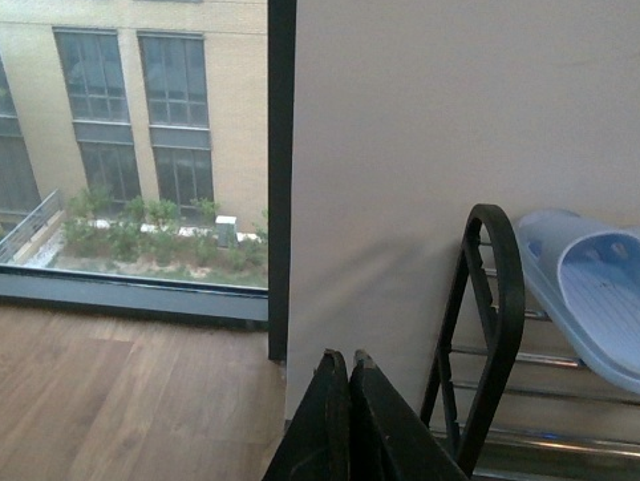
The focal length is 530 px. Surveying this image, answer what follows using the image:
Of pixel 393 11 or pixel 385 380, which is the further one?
pixel 393 11

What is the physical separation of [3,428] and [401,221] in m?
0.76

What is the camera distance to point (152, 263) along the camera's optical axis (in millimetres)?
1134

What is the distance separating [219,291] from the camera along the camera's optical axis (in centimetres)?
115.6

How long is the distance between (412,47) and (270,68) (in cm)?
14.6

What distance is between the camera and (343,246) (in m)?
0.60

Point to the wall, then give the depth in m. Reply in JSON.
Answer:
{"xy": [470, 75], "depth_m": 0.488}

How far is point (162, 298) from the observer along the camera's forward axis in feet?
3.72

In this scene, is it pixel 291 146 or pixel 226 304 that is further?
pixel 226 304

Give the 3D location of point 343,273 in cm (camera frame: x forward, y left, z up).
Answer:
(61.5, -2.6, -3.8)

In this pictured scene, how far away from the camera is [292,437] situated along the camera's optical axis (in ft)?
0.24

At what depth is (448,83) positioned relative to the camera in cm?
49.3

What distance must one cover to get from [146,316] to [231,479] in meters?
0.45

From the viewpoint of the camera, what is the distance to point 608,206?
550 mm

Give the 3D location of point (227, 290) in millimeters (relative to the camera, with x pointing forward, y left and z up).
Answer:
(1151, 202, -109)

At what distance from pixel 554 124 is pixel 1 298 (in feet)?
3.72

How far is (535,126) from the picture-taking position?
51.1 cm

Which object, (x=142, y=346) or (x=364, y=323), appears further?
(x=142, y=346)
